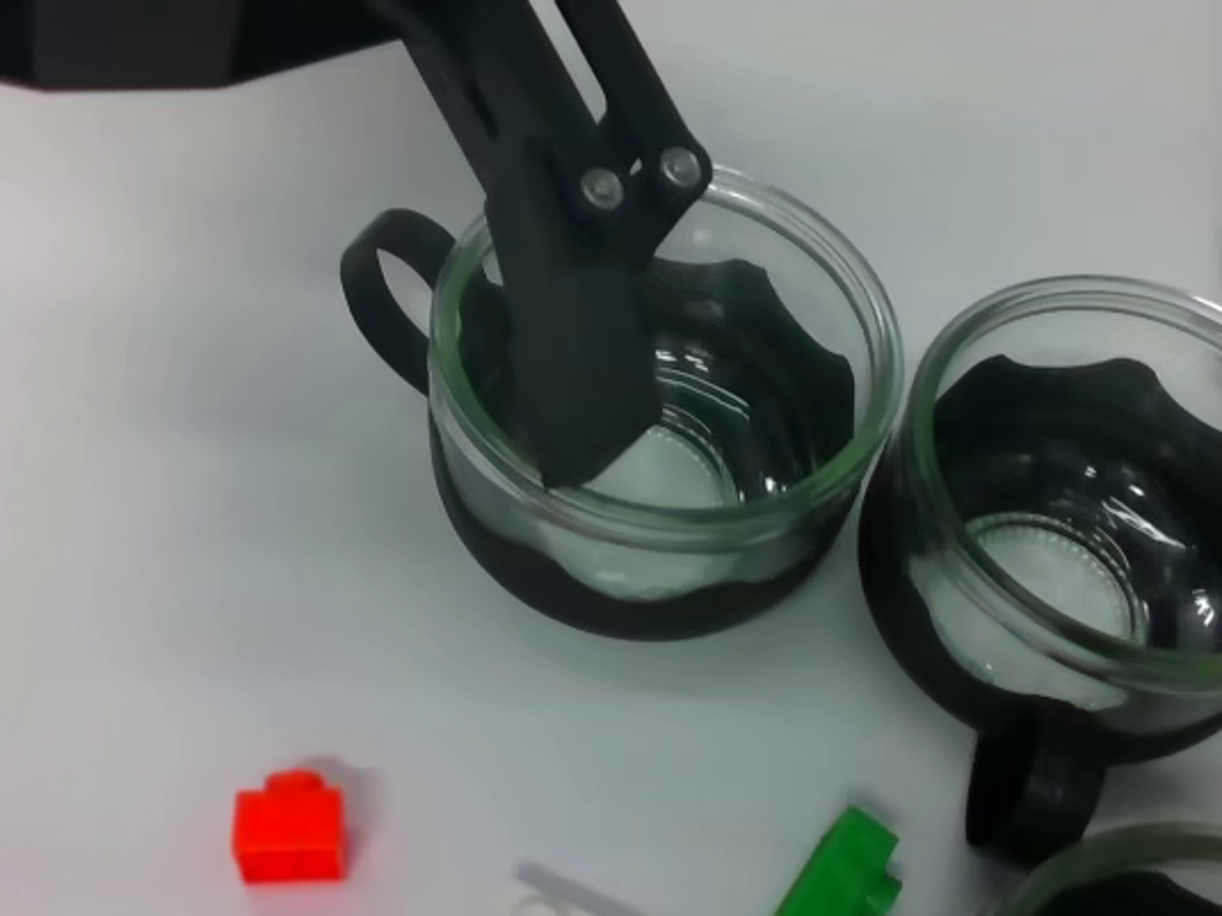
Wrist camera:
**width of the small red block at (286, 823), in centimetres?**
Roughly 1.6 cm

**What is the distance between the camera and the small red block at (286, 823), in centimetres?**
Roughly 20.4 cm

